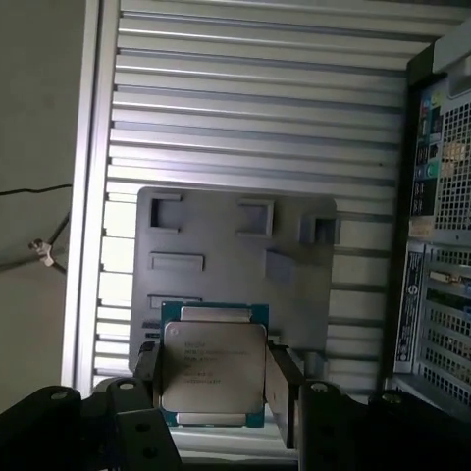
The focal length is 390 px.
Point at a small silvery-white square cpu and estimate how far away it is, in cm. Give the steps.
Pixel: (214, 360)
Edges: (213, 413), (214, 321)
Size in the image = √((214 - 213)² + (413 - 321)²) = 92 px
True size ≈ 3.8 cm
Distance = focal length × true size / size in the image = 390 × 3.8 / 92 = 16.1 cm
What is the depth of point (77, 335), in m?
0.438
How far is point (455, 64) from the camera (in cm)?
34.3
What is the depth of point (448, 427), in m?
0.091
